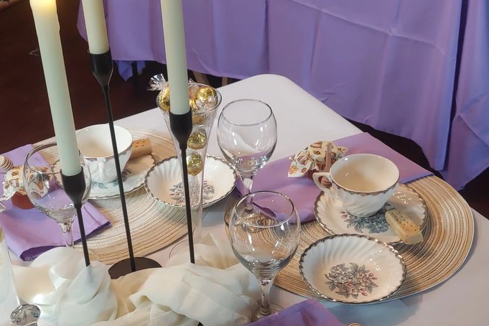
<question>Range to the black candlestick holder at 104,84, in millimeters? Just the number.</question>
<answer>1353</answer>
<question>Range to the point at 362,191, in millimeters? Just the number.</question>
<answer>1667</answer>
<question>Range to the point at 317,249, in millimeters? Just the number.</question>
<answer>1579</answer>
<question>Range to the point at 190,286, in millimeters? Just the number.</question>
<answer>1443</answer>
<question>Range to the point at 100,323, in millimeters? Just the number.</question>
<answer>1433</answer>
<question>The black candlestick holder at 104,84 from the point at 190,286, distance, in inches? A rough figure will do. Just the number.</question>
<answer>11</answer>
